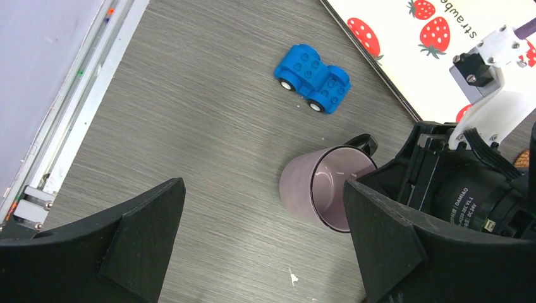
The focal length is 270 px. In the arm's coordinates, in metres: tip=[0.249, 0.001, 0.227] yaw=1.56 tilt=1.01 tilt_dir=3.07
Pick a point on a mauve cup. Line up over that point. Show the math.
Mauve cup: at (304, 175)
Going straight down, the gripper lands at: (249, 187)
Offset right in the image: about 0.054 m
Offset up in the image: about 0.012 m
Image right, in the arm's axes = (cos(yaw), sin(yaw)) = (cos(1.56), sin(1.56)) = (0.011, 1.000)
Image up, in the arm's axes = (-sin(yaw), cos(yaw)) = (-1.000, 0.011)
Move = offset right * image right + offset up * image up = 0.054 * (0.011, 1.000) + 0.012 * (-1.000, 0.011) = (-0.011, 0.054) m
Target = tip + move = (0.249, 0.001) + (-0.011, 0.054) = (0.238, 0.055) m
Length of the move = sqrt((-0.011)^2 + 0.054^2) = 0.055 m
Lined up already (within 0.02 m)? 0.055 >= 0.02, so no
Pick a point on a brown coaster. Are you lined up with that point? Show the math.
Brown coaster: at (521, 159)
Going straight down, the gripper lands at: (249, 187)
Offset right in the image: about 0.392 m
Offset up in the image: about 0.039 m
Image right, in the arm's axes = (cos(yaw), sin(yaw)) = (cos(1.56), sin(1.56)) = (0.011, 1.000)
Image up, in the arm's axes = (-sin(yaw), cos(yaw)) = (-1.000, 0.011)
Move = offset right * image right + offset up * image up = 0.392 * (0.011, 1.000) + 0.039 * (-1.000, 0.011) = (-0.035, 0.392) m
Target = tip + move = (0.249, 0.001) + (-0.035, 0.392) = (0.214, 0.393) m
Length of the move = sqrt((-0.035)^2 + 0.392^2) = 0.394 m
Lined up (within 0.02 m)? 0.394 >= 0.02, so no
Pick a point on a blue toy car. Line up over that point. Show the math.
Blue toy car: at (317, 80)
Going straight down, the gripper lands at: (249, 187)
Offset right in the image: about 0.084 m
Offset up in the image: about 0.135 m
Image right, in the arm's axes = (cos(yaw), sin(yaw)) = (cos(1.56), sin(1.56)) = (0.011, 1.000)
Image up, in the arm's axes = (-sin(yaw), cos(yaw)) = (-1.000, 0.011)
Move = offset right * image right + offset up * image up = 0.084 * (0.011, 1.000) + 0.135 * (-1.000, 0.011) = (-0.134, 0.085) m
Target = tip + move = (0.249, 0.001) + (-0.134, 0.085) = (0.115, 0.086) m
Length of the move = sqrt((-0.134)^2 + 0.085^2) = 0.159 m
Lined up already (within 0.02 m)? 0.159 >= 0.02, so no
